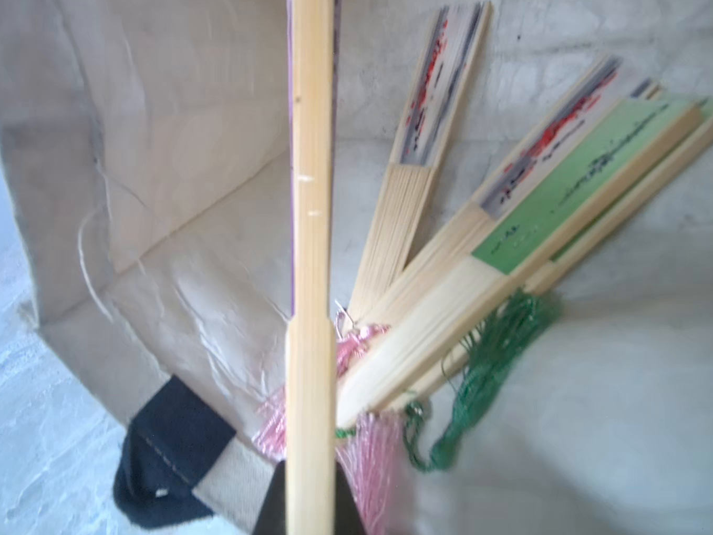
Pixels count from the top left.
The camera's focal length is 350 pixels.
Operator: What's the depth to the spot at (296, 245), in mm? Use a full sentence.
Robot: Measured from the camera, the spot at (296, 245) is 70 millimetres away.
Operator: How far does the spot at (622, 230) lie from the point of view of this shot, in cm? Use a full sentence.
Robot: The distance from the camera to the spot at (622, 230) is 16 centimetres.
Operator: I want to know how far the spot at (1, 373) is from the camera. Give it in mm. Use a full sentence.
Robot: In this image, the depth of the spot at (1, 373) is roughly 294 millimetres.
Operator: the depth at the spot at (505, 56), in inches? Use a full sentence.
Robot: The range from the camera to the spot at (505, 56) is 8 inches.
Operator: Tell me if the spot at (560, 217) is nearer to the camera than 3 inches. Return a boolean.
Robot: false
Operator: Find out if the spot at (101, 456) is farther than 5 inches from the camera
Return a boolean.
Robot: true
